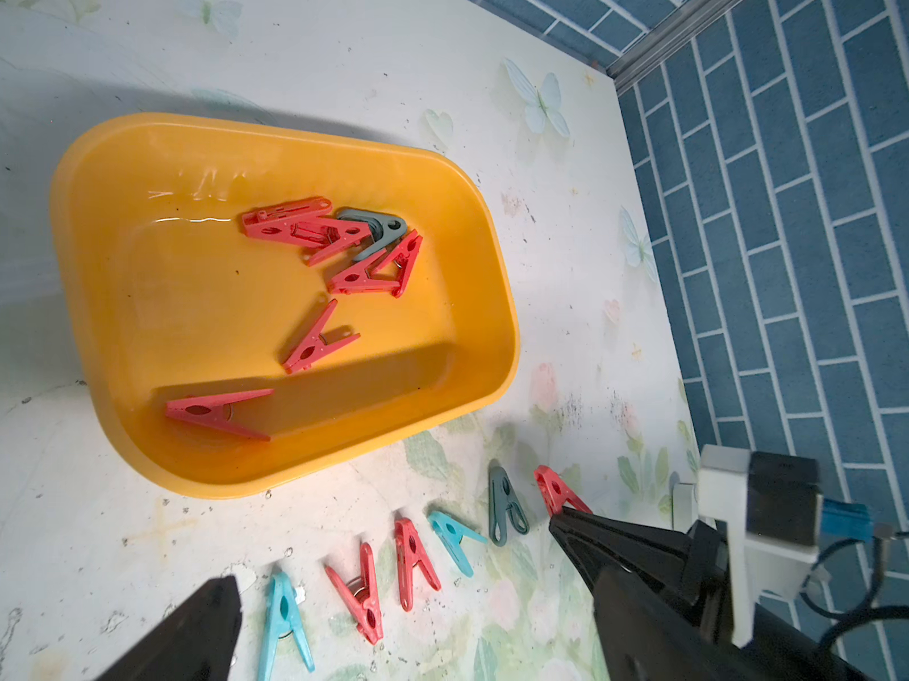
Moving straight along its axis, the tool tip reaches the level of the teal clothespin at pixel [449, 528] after 144 mm.
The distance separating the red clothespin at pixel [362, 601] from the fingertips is 178 mm.
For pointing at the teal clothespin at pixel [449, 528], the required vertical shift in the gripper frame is down.
